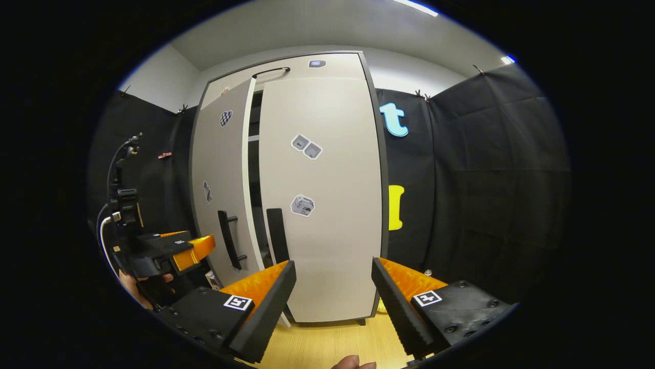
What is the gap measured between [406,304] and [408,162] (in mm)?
1081

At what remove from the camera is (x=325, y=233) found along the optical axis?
34.2cm

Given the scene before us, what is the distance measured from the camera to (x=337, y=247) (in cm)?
34.5

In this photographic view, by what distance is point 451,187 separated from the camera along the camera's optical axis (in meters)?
0.846

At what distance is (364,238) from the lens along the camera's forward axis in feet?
1.132

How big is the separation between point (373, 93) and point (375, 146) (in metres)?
0.165

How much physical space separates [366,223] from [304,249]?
154mm

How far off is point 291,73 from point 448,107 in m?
1.055

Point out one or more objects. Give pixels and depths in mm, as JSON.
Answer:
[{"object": "black handle", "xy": [276, 236], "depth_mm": 329}, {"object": "tall light-grey shoe cabinet", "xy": [327, 66], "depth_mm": 336}]

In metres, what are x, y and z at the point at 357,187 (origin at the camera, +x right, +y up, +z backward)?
(0.062, 0.003, -0.339)

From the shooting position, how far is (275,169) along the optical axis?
1.092 feet

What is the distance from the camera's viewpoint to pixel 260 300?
7.1cm

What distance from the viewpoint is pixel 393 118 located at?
3.132 feet

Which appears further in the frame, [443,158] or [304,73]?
[443,158]

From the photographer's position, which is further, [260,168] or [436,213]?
[436,213]

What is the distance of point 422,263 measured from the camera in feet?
3.374

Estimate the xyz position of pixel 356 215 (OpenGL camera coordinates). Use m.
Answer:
(0.061, -0.066, -0.342)
